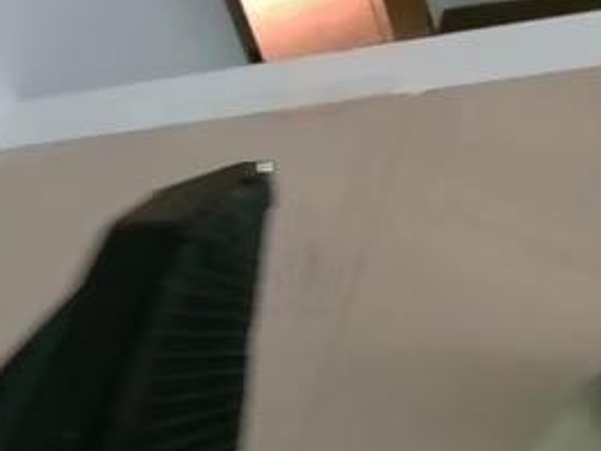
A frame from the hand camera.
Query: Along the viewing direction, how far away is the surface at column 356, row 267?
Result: 49.1cm.
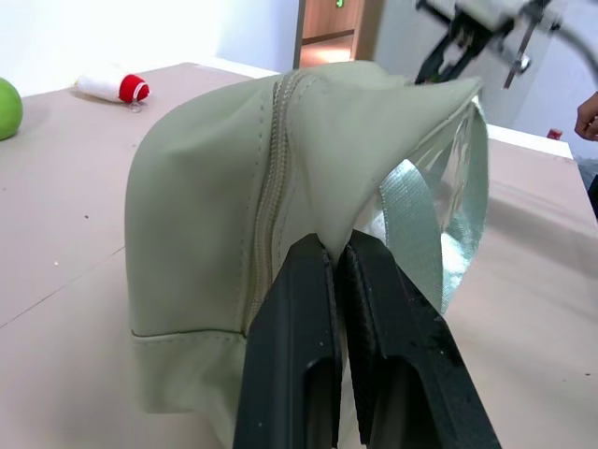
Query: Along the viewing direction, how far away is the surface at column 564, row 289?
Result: 31.5cm.
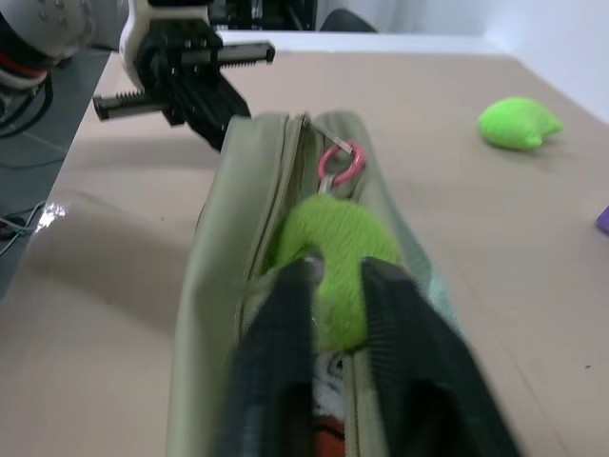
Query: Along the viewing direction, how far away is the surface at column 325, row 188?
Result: 13.9cm.
